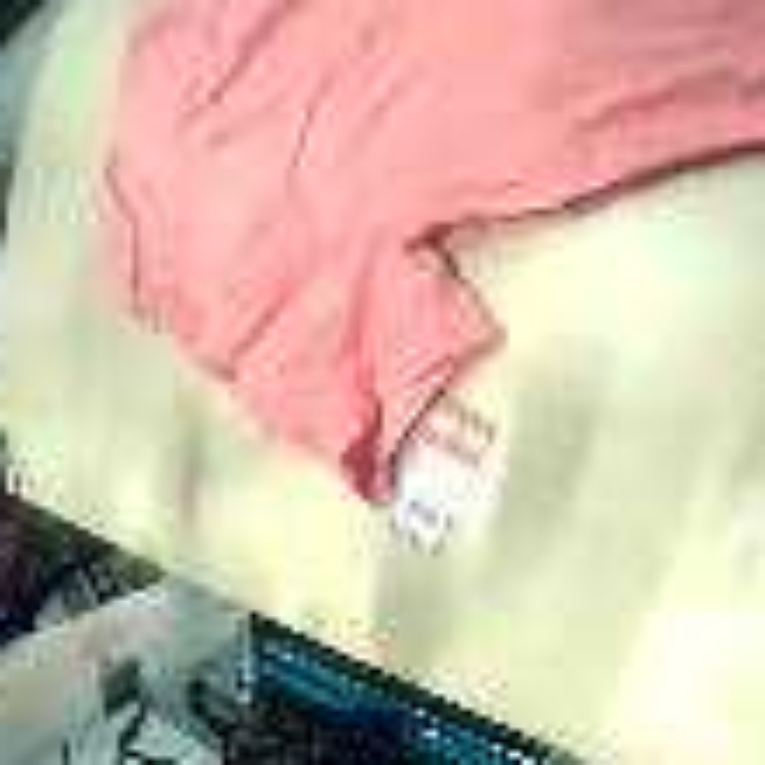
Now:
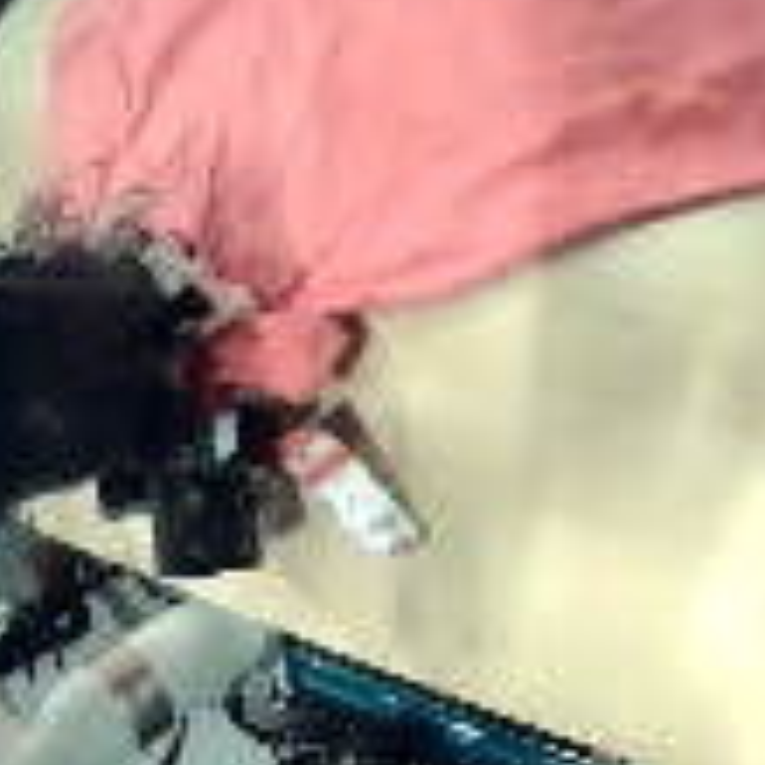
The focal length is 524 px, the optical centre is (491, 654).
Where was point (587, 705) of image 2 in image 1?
[547, 705]
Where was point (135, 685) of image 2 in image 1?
[108, 648]
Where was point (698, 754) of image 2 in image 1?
[645, 757]
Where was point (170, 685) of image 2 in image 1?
[142, 656]
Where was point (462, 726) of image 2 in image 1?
[419, 723]
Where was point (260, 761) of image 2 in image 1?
out of view
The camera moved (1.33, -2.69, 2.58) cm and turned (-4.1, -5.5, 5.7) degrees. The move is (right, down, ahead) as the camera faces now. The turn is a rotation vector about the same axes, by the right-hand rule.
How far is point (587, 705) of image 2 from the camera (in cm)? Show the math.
In image 1: (547, 705)
Lens distortion: small
With the camera's turn undone = (547, 705) rotated by (4.1, 5.5, -5.7) degrees = (601, 659)
Disparity in y = 659 − 705 = -46 px
Pixels from centre = 659 − 654 = 5 px
Depth = (focal length × move down − pixels from centre × move ahead) ÷ disparity = (524 × (-2.69) − 5 × 2.58) ÷ (-46) = (-1409.56 − 12.9) ÷ (-46) = -1422.46 ÷ (-46) = 30.9 cm
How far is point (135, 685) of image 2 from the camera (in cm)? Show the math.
In image 1: (108, 648)
Lens distortion: too large to triangulate
Depth by eye ≈ 39.4 cm
